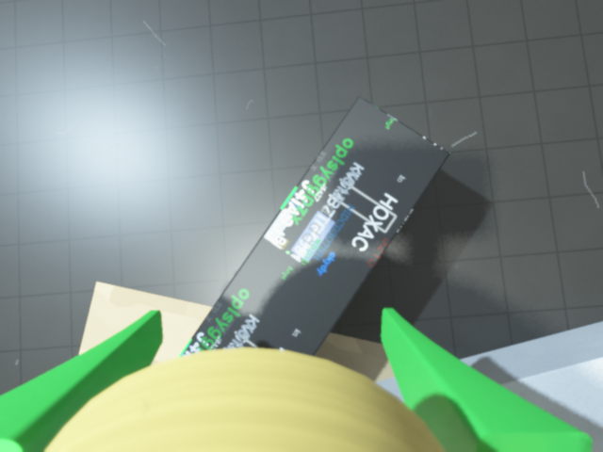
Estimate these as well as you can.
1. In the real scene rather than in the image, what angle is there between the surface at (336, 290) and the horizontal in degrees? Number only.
0
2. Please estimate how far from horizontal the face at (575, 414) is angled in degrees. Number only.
0
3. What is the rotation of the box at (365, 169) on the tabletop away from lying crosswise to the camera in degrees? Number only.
55
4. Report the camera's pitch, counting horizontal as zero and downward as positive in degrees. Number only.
84
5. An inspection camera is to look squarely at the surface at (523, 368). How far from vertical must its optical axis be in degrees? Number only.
90
